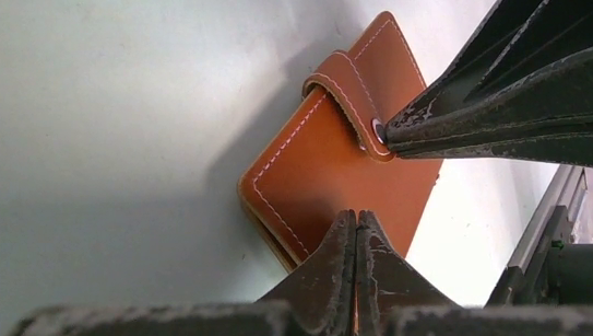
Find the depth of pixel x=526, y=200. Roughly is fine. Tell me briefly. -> The camera is separated from pixel x=526, y=200 by 38 cm.
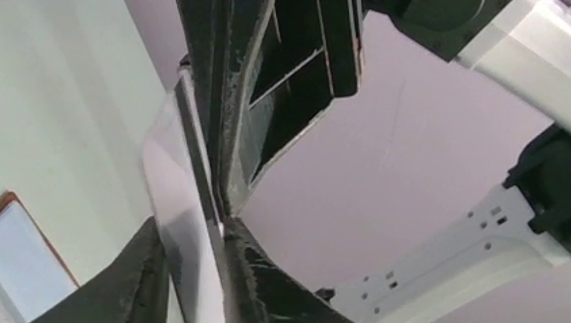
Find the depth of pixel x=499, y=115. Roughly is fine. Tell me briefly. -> The camera is separated from pixel x=499, y=115 by 84 cm.
